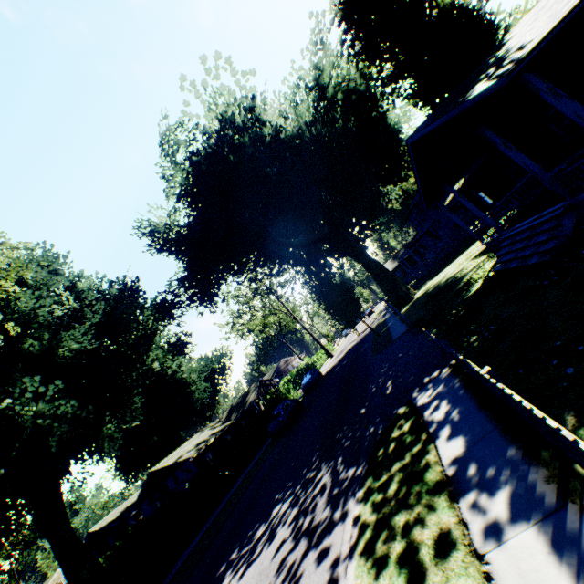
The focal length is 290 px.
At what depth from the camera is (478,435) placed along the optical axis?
190 inches

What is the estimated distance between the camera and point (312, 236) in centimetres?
3259

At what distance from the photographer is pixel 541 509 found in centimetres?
310

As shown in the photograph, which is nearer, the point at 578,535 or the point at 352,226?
the point at 578,535

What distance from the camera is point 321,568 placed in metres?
5.33

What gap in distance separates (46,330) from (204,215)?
1546 centimetres

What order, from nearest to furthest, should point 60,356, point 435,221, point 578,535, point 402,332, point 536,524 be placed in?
point 578,535 < point 536,524 < point 402,332 < point 60,356 < point 435,221

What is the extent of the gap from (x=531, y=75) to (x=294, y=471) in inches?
561

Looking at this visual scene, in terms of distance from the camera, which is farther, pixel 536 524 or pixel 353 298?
pixel 353 298

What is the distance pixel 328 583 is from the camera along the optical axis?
15.9ft

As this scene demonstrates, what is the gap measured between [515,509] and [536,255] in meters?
9.71

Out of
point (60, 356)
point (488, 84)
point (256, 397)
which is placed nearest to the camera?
point (488, 84)

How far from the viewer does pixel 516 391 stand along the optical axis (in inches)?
204

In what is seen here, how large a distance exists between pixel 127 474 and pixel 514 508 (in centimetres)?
6199

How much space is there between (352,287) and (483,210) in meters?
12.4

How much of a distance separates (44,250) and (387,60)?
1099 inches

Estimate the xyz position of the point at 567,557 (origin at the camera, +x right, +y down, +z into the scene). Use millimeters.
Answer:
(2447, 2358, 2598)

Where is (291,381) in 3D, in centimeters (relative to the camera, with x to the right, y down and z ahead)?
(-8, 1660, 5394)

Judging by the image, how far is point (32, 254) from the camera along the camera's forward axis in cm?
2236

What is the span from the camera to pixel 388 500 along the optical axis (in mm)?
5250

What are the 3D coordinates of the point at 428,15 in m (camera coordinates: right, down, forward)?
(7.80, -15.77, 16.69)

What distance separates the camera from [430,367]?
31.2 feet
